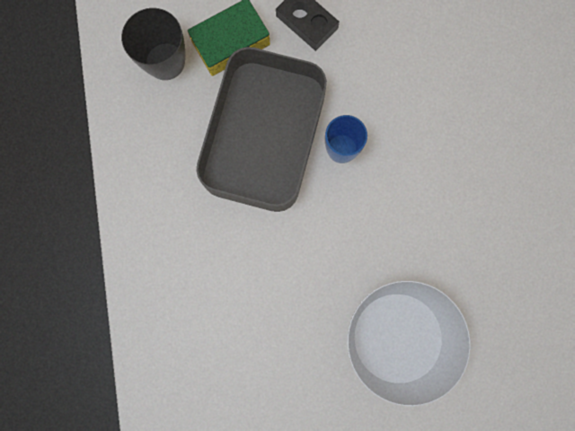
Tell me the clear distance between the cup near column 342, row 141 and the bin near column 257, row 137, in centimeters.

1.6

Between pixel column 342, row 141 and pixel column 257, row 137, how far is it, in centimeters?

12.8

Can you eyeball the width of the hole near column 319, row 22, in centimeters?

2.6

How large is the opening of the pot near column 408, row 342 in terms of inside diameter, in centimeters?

15.6

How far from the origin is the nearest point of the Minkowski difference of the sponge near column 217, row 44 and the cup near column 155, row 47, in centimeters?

1.2

